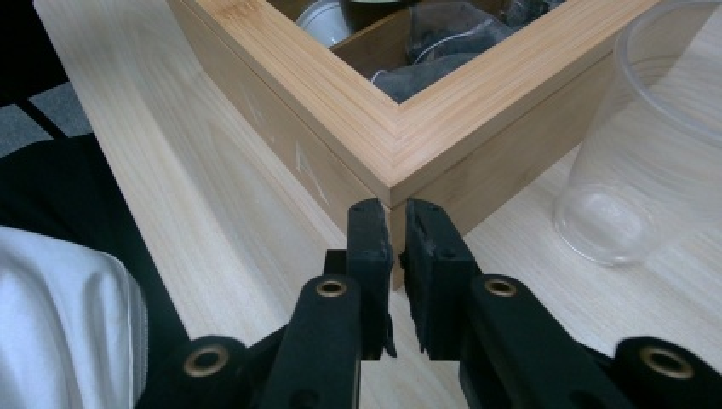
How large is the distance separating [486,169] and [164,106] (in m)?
0.237

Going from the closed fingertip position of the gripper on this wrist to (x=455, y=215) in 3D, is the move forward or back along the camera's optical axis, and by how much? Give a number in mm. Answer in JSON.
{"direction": "forward", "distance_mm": 43}

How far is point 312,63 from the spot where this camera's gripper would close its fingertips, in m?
0.070

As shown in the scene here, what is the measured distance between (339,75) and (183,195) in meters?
0.141

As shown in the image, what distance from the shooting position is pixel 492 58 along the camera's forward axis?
129mm

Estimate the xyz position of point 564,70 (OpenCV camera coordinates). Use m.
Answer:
(0.071, -0.046, 0.126)

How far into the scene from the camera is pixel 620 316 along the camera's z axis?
0.163 meters

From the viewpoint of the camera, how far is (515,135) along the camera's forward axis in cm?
12.7

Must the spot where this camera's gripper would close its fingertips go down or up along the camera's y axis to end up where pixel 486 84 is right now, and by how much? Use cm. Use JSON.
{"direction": "up", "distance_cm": 4.8}

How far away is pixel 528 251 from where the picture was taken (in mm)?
183

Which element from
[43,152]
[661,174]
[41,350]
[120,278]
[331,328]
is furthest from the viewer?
[43,152]

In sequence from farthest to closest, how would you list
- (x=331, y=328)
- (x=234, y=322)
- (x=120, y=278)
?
1. (x=120, y=278)
2. (x=234, y=322)
3. (x=331, y=328)

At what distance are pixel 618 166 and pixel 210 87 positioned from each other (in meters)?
0.258

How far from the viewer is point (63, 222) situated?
0.296 meters

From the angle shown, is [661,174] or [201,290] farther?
[201,290]

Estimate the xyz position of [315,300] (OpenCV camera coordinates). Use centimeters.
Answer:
(-0.8, 1.7, 6.8)

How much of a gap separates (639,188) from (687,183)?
0.015 metres

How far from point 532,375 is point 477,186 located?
103 millimetres

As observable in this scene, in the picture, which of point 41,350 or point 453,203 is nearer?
point 453,203

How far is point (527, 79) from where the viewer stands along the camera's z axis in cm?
12.3

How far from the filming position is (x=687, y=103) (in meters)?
0.219

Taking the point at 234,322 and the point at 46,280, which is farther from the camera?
the point at 46,280

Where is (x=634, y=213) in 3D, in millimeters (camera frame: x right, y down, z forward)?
(102, 3, 137)

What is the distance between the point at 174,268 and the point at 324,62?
0.136 m

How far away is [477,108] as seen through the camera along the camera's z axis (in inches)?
4.61

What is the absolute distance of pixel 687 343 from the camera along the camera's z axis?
0.155 meters

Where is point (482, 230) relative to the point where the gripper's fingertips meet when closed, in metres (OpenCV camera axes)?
(0.055, 0.005, 0.078)
